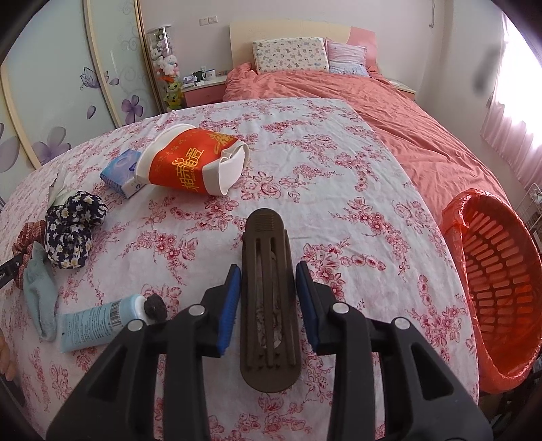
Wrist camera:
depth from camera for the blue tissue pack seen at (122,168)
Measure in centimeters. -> Approx. 18 centimeters
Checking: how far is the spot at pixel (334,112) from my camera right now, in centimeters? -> Approx. 29 centimeters
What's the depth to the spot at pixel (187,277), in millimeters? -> Approx. 130 millimeters
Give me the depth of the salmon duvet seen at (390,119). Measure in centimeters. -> Approx. 90 centimeters
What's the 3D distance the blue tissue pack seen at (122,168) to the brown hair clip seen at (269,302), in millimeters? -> Approx. 210 millimeters
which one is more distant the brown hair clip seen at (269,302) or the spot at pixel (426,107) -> The spot at pixel (426,107)
